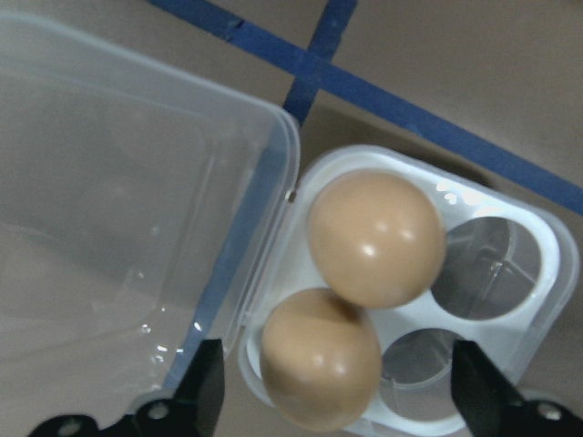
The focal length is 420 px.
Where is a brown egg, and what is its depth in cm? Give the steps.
Pixel: (321, 350)
Edges: (261, 374), (378, 345)
Size in pixels = √((378 − 261)² + (374 − 345)²) = 121 px
Real size ≈ 3.9 cm
Distance = focal length × real size ÷ size in pixels = 420 × 3.9 ÷ 121 = 13.5 cm
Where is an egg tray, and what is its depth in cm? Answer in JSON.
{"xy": [503, 287], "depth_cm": 16.8}
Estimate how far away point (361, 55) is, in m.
0.158
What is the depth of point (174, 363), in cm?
18.7
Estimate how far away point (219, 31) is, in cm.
15.4
